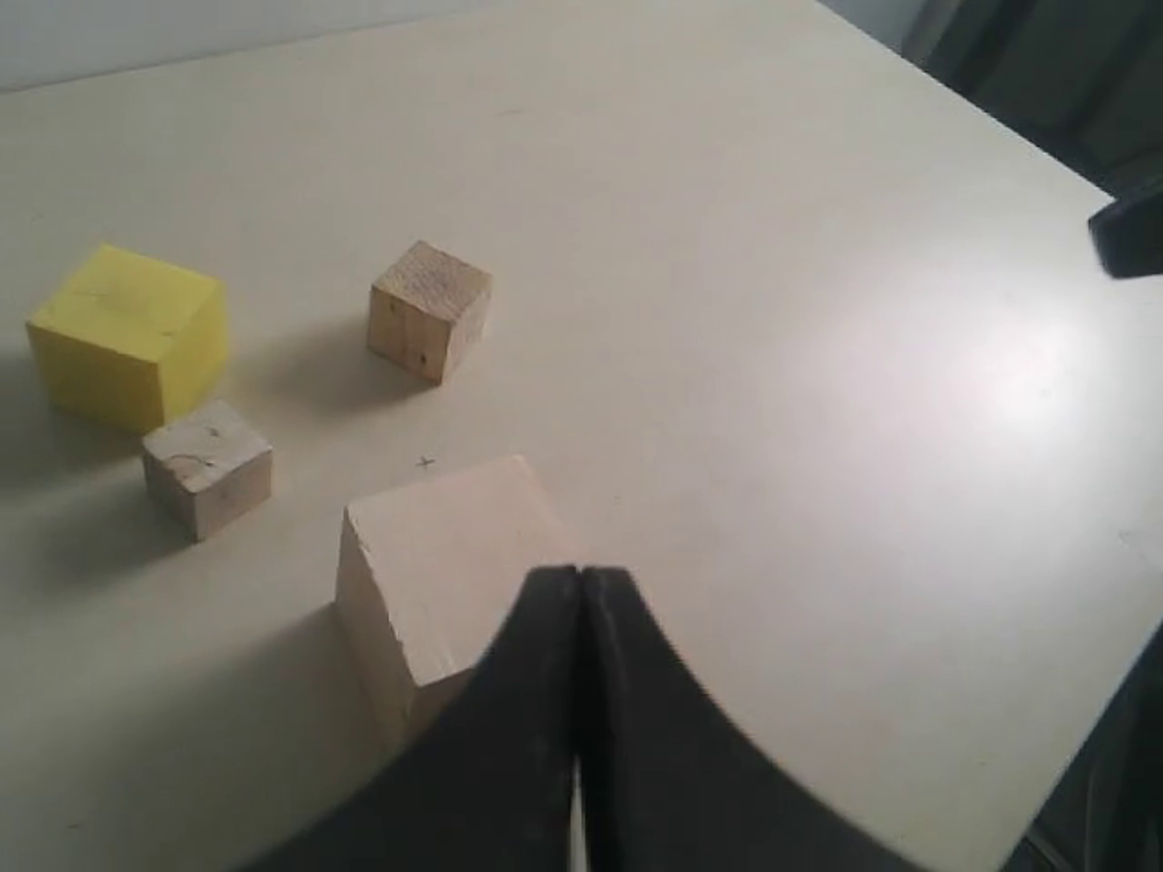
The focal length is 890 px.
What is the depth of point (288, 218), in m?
0.56
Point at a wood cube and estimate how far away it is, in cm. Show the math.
Location: (429, 300)
Edge pixels: (400, 363), (453, 256)
Apparent size = sqrt((453 - 400)^2 + (363 - 256)^2) = 119 px
Physical size ≈ 6.6 cm
Distance = focal length * physical size / apparent size = 890 * 6.6 / 119 = 49.4 cm
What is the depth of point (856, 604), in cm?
47.3
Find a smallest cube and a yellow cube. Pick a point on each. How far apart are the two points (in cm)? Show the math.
Smallest cube: pixel (208, 462), depth ≈ 39.0 cm
Yellow cube: pixel (128, 340), depth ≈ 39.5 cm
Difference in the image plane ≈ 6.4 cm
Depth difference = 39.5 - 39.0 = 0.5 cm
Straight-line distance = sqrt(difference in the image plane^2 + depth difference^2) = sqrt(6.4^2 + 0.5^2) = 6.4 cm
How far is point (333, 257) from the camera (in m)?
0.55
